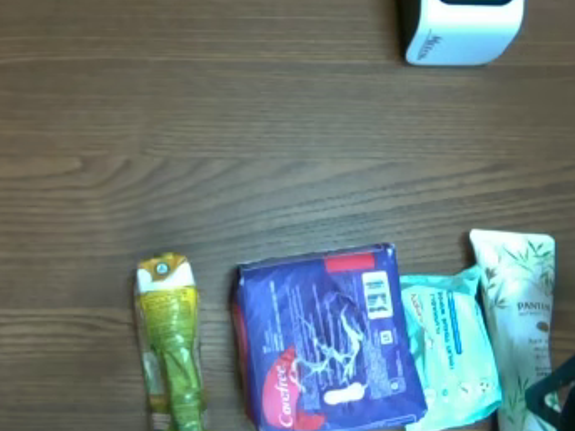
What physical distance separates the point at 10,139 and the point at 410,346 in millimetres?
358

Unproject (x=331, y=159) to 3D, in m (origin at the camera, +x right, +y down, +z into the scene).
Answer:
(0.038, -0.048, 0.475)

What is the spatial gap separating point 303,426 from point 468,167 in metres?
0.269

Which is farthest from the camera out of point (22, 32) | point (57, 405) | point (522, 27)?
point (522, 27)

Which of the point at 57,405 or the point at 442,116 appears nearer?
the point at 57,405

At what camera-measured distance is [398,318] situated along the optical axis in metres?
0.396

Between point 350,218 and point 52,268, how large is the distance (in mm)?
247

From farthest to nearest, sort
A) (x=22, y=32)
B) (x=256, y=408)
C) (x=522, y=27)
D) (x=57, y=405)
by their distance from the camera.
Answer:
(x=522, y=27), (x=22, y=32), (x=57, y=405), (x=256, y=408)

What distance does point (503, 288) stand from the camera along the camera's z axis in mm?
438

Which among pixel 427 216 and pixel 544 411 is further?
pixel 427 216

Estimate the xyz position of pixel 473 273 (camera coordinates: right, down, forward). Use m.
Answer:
(0.152, 0.047, 0.450)

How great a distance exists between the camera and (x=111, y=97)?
45.9 centimetres

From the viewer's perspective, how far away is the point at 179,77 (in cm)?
47.2

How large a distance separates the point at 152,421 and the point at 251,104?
0.273 metres

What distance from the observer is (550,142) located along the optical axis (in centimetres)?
50.9

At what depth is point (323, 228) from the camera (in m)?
0.461

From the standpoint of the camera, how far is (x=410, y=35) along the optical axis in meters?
0.479

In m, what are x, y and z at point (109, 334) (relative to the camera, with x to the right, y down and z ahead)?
(-0.140, 0.094, 0.418)

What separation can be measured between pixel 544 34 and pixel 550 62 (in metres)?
0.030

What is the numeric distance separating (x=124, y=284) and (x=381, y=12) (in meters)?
0.339

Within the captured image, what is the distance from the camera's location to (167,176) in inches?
17.77

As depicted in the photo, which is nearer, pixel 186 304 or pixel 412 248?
pixel 186 304

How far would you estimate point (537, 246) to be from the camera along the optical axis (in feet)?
1.522
